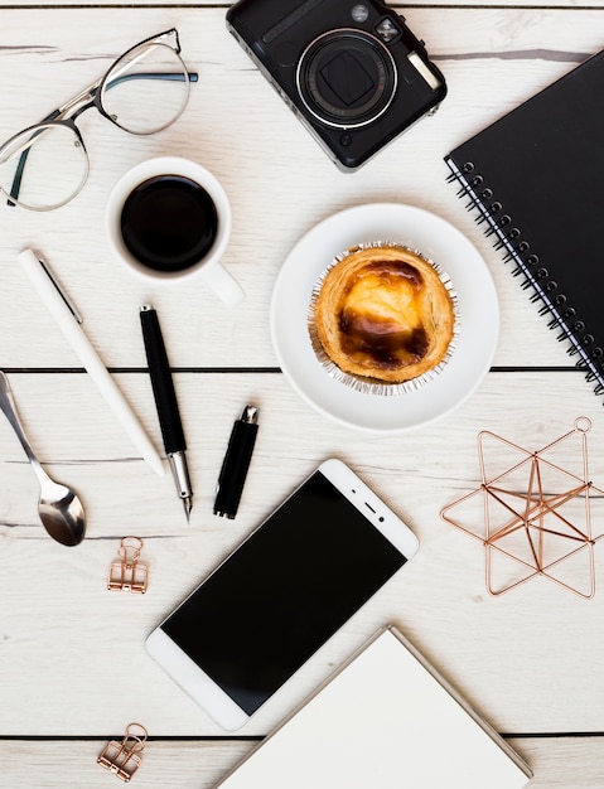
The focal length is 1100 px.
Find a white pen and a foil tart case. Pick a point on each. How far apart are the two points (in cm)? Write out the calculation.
White pen: pixel (88, 356), depth ~ 58.7 cm
Foil tart case: pixel (367, 381), depth ~ 57.5 cm
Offset across the image ~ 14.8 cm
Depth offset = 58.7 - 57.5 = 1.2 cm
Distance = sqrt(offset across the image**2 + depth offset**2) = sqrt(14.8**2 + 1.2**2) = 14.8 cm
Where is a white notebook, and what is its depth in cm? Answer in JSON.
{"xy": [383, 732], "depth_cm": 60.8}
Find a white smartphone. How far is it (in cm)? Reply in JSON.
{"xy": [281, 593], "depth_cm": 60.8}
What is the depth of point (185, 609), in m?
0.601
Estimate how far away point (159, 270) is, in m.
0.564
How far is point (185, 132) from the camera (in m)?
0.583
